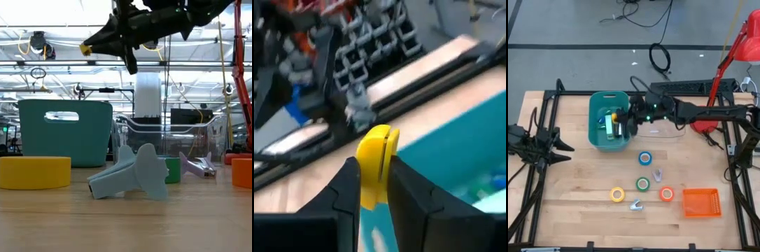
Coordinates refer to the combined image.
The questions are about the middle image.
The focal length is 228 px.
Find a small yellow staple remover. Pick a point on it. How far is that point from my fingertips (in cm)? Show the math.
Where the fingertips would meet: pixel (372, 166), depth ≈ 10.9 cm
Small yellow staple remover: pixel (375, 161), depth ≈ 10.1 cm
Forward = object depth − fingertip depth = 10.1 − 10.9 = -0.8 cm
Right of the fingertips ≈ 0.1 cm
Down from the fingertips ≈ -0.3 cm
Total distance = √(forward² + right² + down²) = √((-0.8)² + 0.1² + (-0.3)²) = 0.9 cm
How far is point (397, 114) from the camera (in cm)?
51.1
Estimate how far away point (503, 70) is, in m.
0.454
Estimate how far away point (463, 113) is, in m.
0.275
